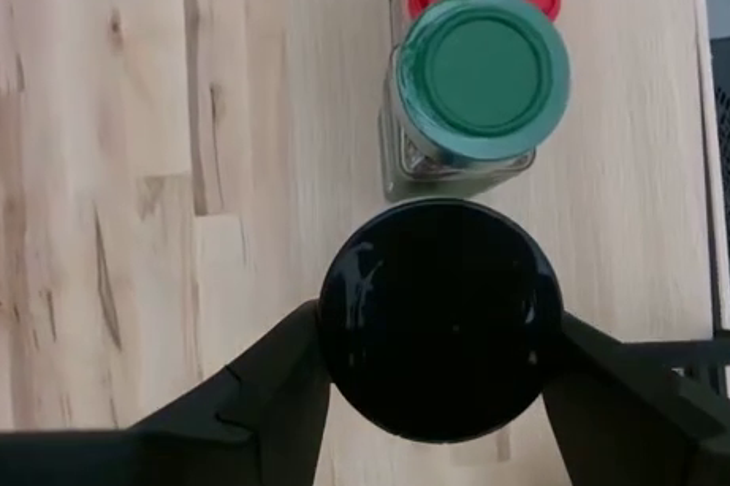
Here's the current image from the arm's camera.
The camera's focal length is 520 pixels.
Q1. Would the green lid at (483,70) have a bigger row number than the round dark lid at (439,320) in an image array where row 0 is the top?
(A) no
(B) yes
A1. (A) no

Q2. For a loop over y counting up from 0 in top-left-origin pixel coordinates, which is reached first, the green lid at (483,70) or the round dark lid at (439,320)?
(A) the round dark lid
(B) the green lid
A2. (B) the green lid

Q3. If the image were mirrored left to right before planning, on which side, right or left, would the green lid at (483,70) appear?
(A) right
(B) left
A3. (B) left

